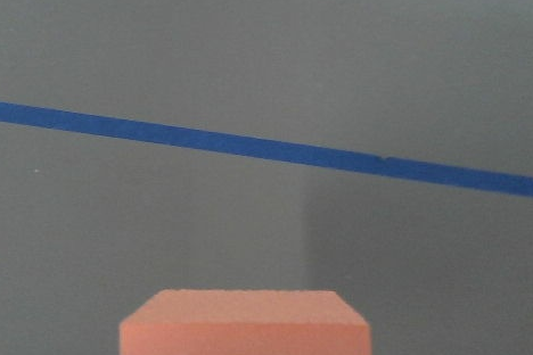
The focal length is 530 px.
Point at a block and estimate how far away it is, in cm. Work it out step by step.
Location: (194, 346)
Opposite edges: (120, 347), (370, 347)
Apparent size = 370 - 120 = 250 px
True size ~ 6.0 cm
Distance from the camera = focal length * true size / apparent size = 530 * 6.0 / 250 = 12.7 cm
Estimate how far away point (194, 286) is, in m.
0.27
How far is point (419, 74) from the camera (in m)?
0.28
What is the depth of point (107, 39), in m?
0.29
